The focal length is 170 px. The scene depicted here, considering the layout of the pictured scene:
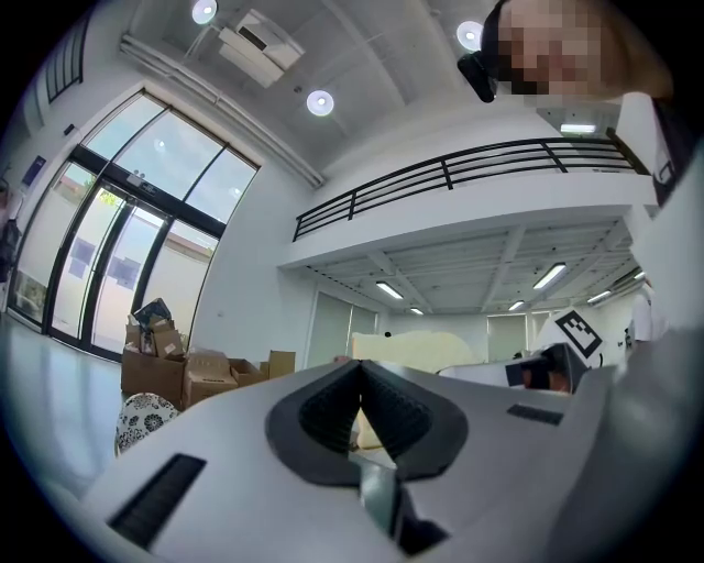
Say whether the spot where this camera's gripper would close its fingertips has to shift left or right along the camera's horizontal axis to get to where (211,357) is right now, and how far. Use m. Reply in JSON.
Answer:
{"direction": "left", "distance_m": 1.855}

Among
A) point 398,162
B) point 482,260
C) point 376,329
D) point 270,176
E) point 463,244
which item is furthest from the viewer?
point 376,329

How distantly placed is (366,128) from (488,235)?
3.71 meters

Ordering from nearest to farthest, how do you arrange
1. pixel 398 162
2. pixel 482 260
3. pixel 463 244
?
pixel 463 244 → pixel 482 260 → pixel 398 162

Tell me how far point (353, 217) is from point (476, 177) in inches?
74.47

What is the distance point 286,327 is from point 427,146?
4.44 m

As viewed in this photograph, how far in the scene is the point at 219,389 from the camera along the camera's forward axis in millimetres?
1292

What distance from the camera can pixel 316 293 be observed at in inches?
156.50

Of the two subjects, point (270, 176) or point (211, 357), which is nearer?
point (211, 357)

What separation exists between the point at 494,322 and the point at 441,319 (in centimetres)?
206.3

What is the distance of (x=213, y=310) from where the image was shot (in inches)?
85.30

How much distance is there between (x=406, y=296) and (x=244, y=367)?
438.3 cm

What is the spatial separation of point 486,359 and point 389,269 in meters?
5.50

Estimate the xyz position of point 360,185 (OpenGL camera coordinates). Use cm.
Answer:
(12.1, 186.5, -297.8)

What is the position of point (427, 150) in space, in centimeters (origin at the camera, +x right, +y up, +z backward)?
(129.7, 231.8, -235.1)

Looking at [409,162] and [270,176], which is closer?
[409,162]

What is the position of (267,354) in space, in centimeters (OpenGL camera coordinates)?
(-164.0, -141.4, -280.2)

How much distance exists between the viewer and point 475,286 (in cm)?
347.0

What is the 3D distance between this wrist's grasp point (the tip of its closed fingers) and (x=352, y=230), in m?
2.25

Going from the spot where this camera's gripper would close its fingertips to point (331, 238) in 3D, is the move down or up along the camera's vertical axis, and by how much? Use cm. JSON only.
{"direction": "up", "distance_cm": 69.2}

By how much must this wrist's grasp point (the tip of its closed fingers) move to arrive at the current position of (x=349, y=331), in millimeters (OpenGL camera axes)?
(-159, -1563, -5004)

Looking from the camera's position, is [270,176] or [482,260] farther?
[270,176]

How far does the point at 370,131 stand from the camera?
3.16 metres

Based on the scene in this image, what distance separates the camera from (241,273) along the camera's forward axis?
2606mm

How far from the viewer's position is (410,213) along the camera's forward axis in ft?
5.83

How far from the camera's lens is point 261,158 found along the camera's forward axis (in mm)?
2869

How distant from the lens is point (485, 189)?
4.381 feet
